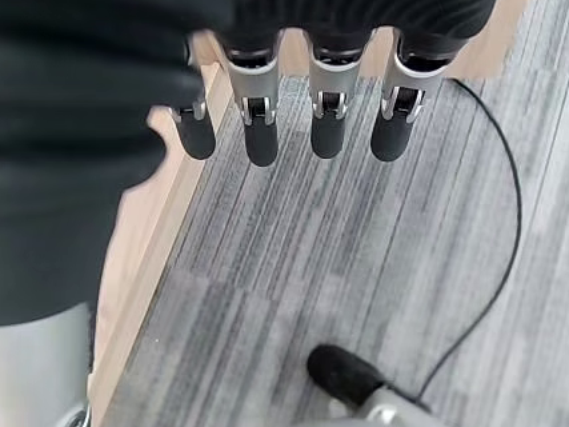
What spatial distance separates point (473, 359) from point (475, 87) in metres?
0.418

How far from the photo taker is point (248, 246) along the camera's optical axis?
67.3 centimetres

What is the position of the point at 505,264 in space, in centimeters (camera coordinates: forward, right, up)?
(61.7, 30.9, -7.4)

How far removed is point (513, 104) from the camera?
2.272 ft

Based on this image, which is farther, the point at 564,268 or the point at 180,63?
the point at 564,268

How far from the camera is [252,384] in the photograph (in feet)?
1.980

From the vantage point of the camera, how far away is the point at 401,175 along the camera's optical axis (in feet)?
2.222

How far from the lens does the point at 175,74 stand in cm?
6.5

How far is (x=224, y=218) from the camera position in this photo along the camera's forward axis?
0.694m

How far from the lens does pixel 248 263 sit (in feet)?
2.176

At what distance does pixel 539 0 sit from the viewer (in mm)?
743

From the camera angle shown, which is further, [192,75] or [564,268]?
[564,268]

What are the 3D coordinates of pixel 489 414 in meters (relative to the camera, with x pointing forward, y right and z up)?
(0.558, 0.268, -0.264)

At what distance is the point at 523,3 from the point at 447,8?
21.32 inches

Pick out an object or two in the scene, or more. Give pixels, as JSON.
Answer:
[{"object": "carpet", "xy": [533, 306]}]

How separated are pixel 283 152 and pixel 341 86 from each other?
0.572 metres

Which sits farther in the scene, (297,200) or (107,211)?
(297,200)

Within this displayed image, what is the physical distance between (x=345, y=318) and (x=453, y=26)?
0.560 meters
